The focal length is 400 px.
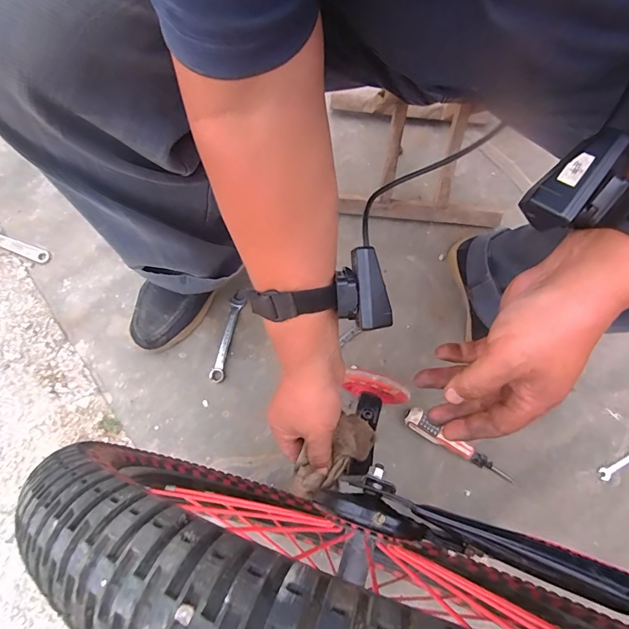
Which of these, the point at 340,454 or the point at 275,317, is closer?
the point at 275,317

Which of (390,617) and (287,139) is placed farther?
(287,139)

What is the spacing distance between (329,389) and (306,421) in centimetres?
3.6

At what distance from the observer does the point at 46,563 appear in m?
0.16

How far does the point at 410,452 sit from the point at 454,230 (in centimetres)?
39.4

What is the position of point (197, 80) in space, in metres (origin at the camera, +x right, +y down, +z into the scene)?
(-0.069, -0.138, 0.240)

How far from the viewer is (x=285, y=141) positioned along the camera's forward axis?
262mm

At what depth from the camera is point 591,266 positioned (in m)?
0.25

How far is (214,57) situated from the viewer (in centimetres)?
21.3

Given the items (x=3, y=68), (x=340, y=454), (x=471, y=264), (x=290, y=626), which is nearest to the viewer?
(x=290, y=626)

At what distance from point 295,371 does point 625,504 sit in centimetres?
59.1

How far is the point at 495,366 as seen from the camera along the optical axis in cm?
26.6

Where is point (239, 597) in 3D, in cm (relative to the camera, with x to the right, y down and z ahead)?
(-2.4, 9.0, 12.6)

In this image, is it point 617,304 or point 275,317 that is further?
point 275,317

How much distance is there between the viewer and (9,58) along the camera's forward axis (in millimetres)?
227

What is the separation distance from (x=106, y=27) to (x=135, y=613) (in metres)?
0.29

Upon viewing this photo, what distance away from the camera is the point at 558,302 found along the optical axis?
9.96 inches

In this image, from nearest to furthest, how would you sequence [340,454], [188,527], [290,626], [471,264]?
[290,626] < [188,527] < [340,454] < [471,264]

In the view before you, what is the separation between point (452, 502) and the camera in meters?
0.59

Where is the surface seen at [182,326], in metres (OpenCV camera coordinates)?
(-0.208, 0.019, 0.636)

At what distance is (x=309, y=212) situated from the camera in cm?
29.4

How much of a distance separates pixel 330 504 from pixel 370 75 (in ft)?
1.31

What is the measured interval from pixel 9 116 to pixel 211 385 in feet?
1.45
